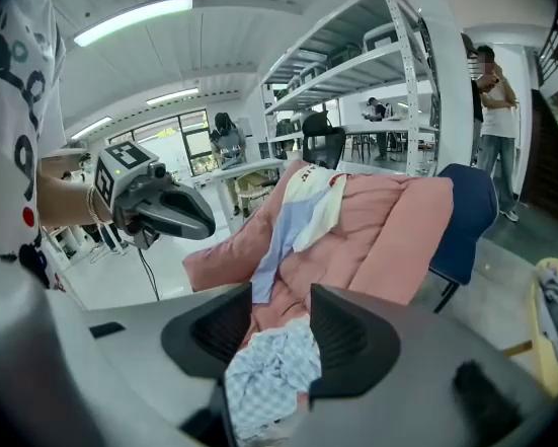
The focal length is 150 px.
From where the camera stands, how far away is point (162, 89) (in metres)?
2.19

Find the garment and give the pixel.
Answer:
[271,371]

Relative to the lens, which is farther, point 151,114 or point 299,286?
point 151,114

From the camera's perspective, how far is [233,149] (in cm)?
166.8

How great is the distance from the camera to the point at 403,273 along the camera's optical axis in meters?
0.25

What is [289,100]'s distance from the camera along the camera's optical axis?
4.563 feet

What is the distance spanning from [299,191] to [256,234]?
263 mm

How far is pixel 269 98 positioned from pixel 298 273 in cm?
604.2

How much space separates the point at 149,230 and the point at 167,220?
0.07 metres

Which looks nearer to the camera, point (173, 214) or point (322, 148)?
point (173, 214)

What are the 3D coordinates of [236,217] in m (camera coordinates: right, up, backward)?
(-0.650, 0.088, -2.292)

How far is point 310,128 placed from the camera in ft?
3.42

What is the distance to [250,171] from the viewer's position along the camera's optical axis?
157.1 centimetres

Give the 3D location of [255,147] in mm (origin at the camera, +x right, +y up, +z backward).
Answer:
(-790, 2535, -4715)

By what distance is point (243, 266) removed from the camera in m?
0.64

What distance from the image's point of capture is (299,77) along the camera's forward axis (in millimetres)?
1159

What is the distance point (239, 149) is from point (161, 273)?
176.8cm

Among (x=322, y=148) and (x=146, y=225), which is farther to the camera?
(x=322, y=148)
